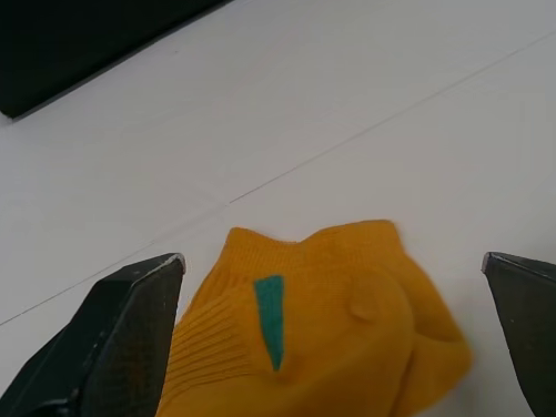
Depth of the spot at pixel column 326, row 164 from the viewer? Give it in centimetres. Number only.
21.0
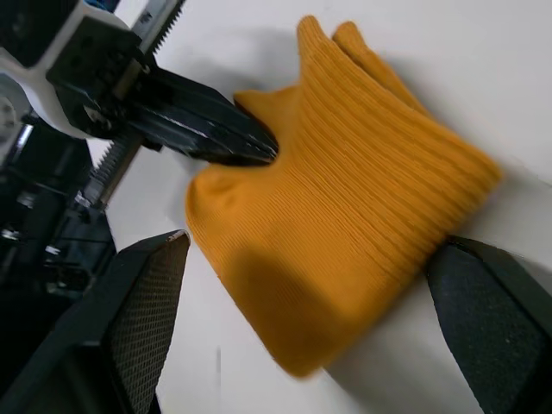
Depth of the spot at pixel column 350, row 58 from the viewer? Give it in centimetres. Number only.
10.9
